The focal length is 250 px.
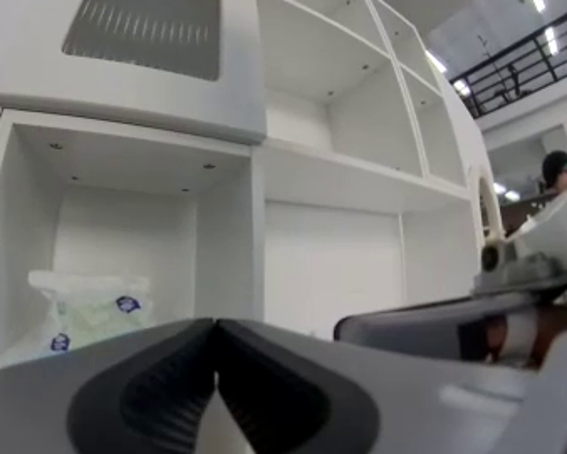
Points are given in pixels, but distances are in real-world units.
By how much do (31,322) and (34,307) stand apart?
0.074 feet

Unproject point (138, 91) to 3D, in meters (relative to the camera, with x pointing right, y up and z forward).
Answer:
(-0.135, 0.133, 0.194)

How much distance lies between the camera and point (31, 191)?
0.654 ft

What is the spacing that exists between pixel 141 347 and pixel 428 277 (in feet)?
2.918

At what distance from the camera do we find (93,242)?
0.355m

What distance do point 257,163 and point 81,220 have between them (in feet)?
1.080

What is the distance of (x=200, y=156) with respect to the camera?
268mm

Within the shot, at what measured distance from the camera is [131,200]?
0.400 meters

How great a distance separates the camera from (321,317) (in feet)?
2.095

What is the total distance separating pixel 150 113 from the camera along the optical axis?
0.202 metres

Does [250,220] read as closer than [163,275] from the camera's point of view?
Yes

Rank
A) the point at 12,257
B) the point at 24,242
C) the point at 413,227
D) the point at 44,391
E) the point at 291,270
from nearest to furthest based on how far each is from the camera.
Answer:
the point at 44,391, the point at 12,257, the point at 24,242, the point at 291,270, the point at 413,227

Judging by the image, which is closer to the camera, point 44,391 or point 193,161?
point 44,391

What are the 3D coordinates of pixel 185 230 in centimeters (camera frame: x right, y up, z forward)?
(-18.4, -0.9, 45.5)

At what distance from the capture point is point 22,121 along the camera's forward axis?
13.8cm

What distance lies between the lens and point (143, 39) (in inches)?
8.03

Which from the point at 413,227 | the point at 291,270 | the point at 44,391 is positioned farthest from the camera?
the point at 413,227

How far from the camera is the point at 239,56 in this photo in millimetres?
270

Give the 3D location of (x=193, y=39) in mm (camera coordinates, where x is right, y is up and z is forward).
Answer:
(-96, 227, 240)

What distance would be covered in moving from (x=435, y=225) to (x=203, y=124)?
784 mm

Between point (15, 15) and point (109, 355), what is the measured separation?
742 millimetres

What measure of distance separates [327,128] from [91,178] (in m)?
0.638
